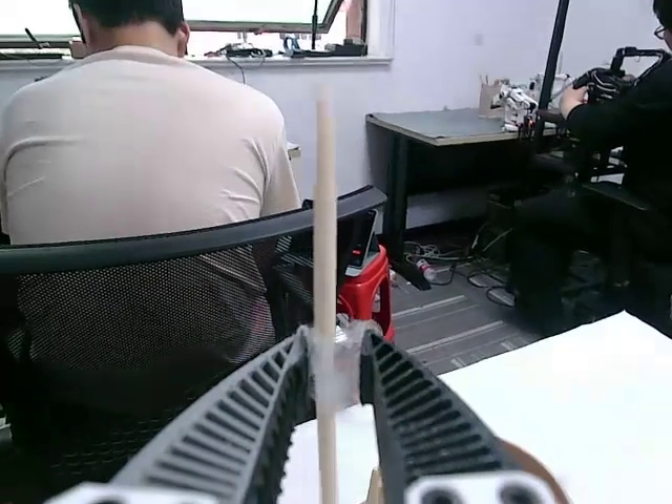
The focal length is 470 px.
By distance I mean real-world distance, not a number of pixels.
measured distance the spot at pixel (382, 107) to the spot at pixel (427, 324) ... 1.11 metres.
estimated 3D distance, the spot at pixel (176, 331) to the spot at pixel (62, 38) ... 1.76 metres.
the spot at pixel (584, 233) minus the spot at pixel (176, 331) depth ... 1.00 metres.
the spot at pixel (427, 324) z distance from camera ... 1.86 metres.
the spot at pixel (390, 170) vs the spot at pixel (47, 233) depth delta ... 1.74 metres.
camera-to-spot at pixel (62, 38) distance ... 1.81 metres.
